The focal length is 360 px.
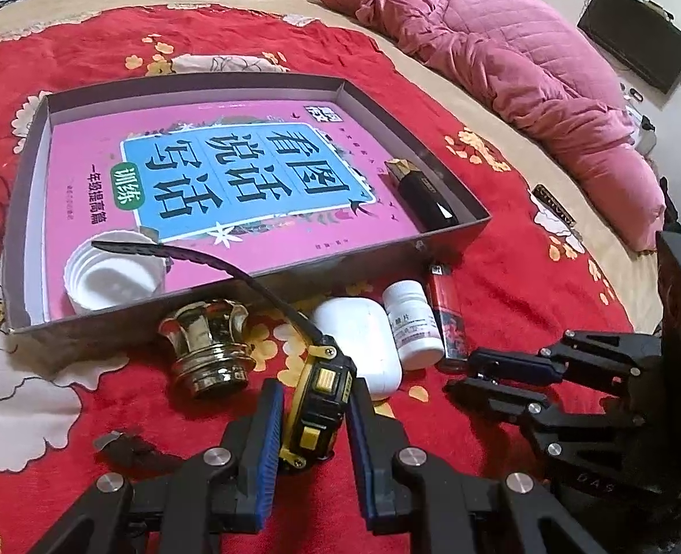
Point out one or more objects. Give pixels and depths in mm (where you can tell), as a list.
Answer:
- rumpled pink quilt [505, 66]: 644 mm
- yellow-and-black tape measure [315, 413]: 105 mm
- grey cardboard tray [459, 240]: 246 mm
- red floral blanket [31, 471]
- dark flat screen [635, 38]

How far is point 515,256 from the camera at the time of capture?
0.971 feet

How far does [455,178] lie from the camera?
10.86 inches

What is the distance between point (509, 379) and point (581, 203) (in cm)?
54.2

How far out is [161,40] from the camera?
331mm

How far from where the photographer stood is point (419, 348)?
18.0 cm

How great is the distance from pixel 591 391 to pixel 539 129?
0.640 m

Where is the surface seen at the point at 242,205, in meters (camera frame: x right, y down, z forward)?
(-0.060, -0.045, 0.213)

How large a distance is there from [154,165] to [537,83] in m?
0.799

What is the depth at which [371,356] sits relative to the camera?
172 mm

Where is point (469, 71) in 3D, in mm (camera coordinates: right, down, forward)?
(308, -481, 692)

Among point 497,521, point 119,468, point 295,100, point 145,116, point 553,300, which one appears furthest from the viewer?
point 295,100

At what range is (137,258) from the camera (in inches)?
6.16

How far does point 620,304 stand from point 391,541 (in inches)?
16.14

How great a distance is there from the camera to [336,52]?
1.659 feet

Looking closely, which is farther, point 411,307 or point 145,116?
point 145,116

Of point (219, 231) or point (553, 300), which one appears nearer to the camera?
point (219, 231)

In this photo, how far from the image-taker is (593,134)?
0.562 m
